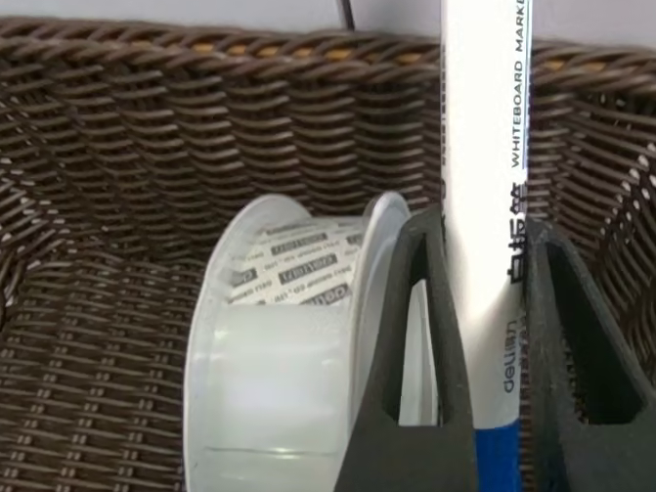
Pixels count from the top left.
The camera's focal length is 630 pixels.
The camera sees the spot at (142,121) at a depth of 22.6 centimeters.
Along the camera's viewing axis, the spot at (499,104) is 13.4 centimeters out.
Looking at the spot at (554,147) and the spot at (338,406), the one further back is the spot at (554,147).
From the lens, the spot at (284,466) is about 13.3 centimeters away.
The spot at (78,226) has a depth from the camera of 28.4 centimeters.
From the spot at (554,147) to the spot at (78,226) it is 19.8 centimeters.
